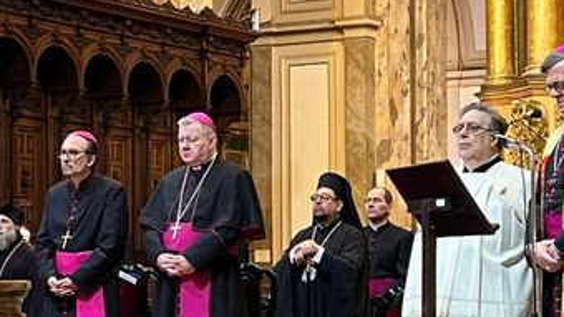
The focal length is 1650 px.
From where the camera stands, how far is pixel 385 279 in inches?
384

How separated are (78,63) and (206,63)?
191 cm

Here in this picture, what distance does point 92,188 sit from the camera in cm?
816

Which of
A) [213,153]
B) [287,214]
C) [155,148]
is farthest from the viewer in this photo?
[287,214]

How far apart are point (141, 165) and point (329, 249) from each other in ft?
17.5

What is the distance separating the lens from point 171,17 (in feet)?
46.1

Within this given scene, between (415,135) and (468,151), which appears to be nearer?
(468,151)

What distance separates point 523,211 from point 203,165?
1.86 metres

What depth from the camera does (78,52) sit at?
43.0 ft

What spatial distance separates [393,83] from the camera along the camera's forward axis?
1822 centimetres

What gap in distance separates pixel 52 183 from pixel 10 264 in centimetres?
271

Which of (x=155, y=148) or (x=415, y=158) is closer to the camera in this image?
(x=155, y=148)

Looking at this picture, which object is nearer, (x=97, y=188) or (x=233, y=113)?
(x=97, y=188)

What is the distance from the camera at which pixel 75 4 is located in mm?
12943

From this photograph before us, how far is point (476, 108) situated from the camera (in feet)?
22.1

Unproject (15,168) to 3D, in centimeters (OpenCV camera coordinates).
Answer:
(-204, 8, 1270)

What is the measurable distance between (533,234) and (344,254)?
9.81ft

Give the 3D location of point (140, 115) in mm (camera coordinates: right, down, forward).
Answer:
(-1227, -373, 14330)

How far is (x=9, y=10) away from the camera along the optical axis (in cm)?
1235

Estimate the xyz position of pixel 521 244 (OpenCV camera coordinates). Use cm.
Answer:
(96, 35, 662)

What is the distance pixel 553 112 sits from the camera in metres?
19.0

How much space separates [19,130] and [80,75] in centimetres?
67

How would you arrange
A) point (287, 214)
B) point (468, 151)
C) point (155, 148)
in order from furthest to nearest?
point (287, 214), point (155, 148), point (468, 151)
